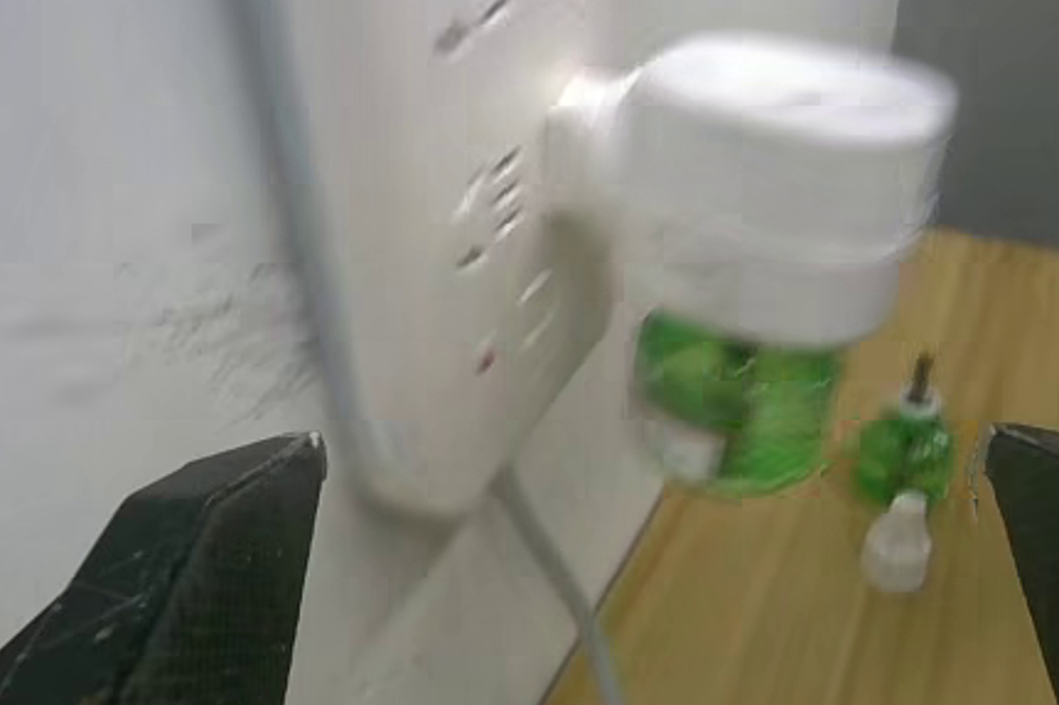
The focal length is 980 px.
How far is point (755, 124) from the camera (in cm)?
14.6
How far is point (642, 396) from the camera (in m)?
0.18
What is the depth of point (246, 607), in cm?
8.0
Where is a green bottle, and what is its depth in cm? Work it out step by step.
Position in the image: (910, 443)
Edges: (863, 429), (949, 429)
Apparent size = 949 − 863 = 86 px
Physical size ≈ 3.6 cm
Distance = focal length × physical size ÷ apparent size = 980 × 3.6 ÷ 86 = 41.0 cm
